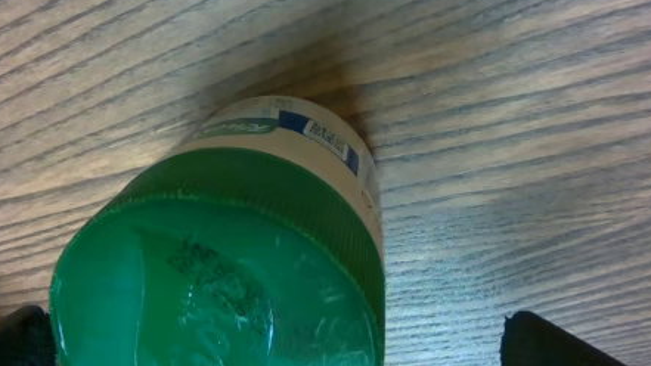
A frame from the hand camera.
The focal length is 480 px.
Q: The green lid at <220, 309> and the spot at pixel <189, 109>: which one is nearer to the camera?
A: The green lid at <220, 309>, I think.
